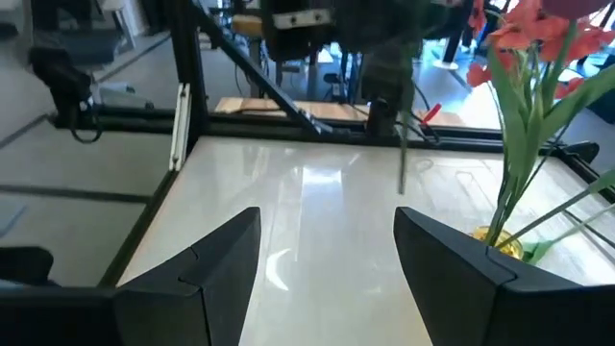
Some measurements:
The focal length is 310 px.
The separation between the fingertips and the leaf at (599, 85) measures two hundred seventeen millimetres.
